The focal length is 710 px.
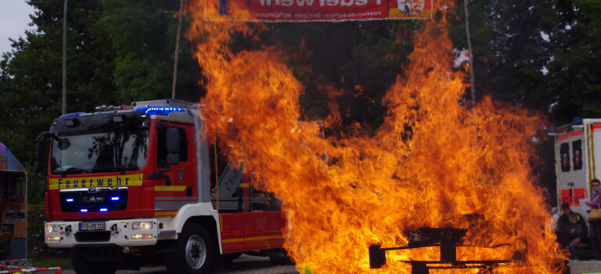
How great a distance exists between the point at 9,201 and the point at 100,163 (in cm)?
431

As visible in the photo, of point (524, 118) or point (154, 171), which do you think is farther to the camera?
point (524, 118)

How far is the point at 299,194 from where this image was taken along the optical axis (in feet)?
35.7

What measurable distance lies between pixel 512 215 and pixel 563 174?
281 inches

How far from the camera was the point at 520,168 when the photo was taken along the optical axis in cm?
1139

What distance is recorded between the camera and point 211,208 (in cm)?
1345

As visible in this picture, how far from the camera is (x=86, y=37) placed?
43344mm

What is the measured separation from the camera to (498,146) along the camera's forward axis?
11.5 metres

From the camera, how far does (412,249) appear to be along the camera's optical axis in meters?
9.56

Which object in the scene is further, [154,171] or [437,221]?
[154,171]

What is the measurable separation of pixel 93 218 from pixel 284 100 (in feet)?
13.1

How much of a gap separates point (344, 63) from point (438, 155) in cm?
1840

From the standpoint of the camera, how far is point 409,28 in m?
26.7

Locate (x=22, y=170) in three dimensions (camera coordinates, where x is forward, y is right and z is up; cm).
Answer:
(1566, -616, -74)

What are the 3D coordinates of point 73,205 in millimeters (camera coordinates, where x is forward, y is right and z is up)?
(12766, -4106, -1237)

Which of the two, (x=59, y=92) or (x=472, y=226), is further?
(x=59, y=92)

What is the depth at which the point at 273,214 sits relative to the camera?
1492 cm

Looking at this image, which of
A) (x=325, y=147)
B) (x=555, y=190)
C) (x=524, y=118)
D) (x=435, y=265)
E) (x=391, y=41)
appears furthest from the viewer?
(x=391, y=41)

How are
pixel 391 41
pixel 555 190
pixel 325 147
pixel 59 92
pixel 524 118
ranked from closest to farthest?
pixel 325 147 < pixel 555 190 < pixel 524 118 < pixel 391 41 < pixel 59 92

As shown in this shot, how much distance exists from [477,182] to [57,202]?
24.7 feet

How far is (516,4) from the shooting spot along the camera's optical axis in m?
28.2

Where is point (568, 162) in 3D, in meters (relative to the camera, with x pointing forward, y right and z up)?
(16.05, 6.09, -0.58)

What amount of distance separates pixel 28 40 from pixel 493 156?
1459 inches
